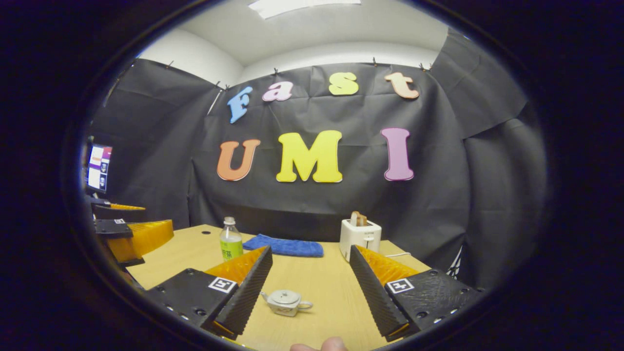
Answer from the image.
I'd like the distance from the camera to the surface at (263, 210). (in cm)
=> approximately 80.7 centimetres
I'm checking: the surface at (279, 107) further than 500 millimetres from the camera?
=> yes
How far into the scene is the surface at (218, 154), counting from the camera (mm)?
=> approximately 932 millimetres
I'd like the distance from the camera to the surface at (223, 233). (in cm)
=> approximately 34.8 centimetres
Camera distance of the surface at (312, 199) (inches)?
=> approximately 30.8 inches
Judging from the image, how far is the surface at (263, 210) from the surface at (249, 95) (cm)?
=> approximately 103.7 centimetres
